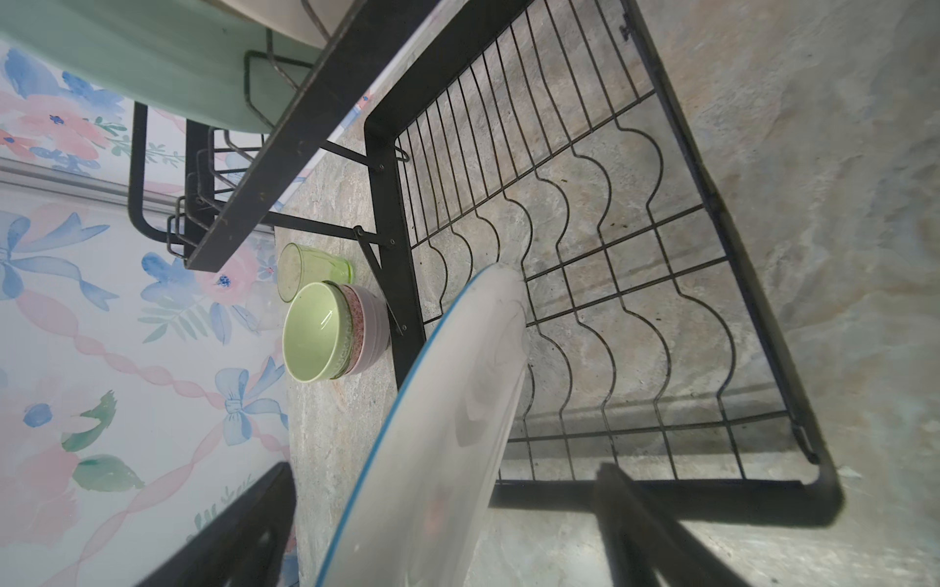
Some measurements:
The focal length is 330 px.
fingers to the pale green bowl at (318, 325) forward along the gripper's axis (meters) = 0.31
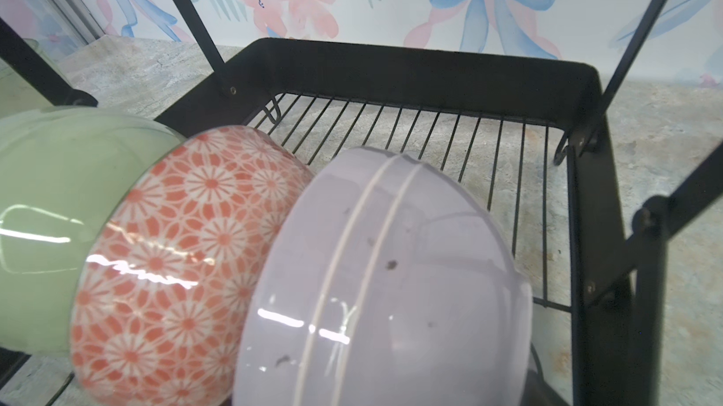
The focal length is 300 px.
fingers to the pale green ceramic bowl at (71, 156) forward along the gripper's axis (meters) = 0.05
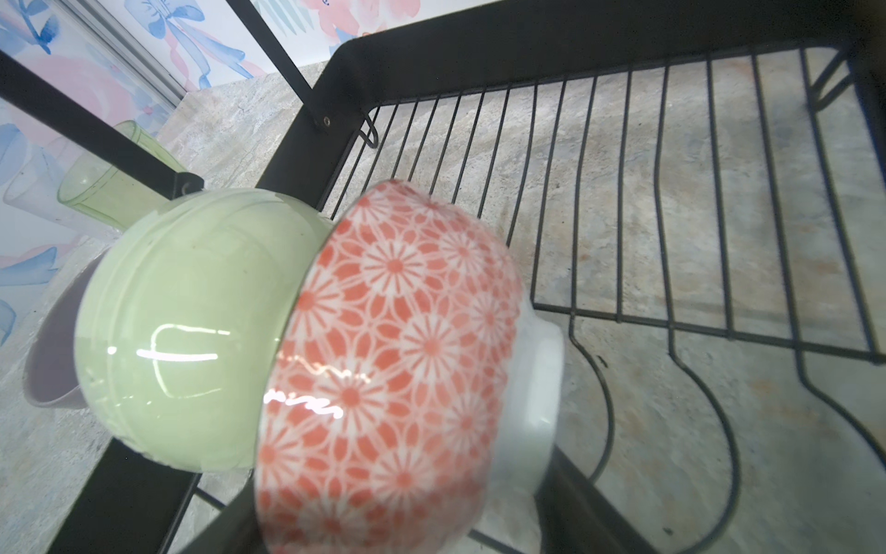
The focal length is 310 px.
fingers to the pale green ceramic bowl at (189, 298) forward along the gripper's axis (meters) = 0.02
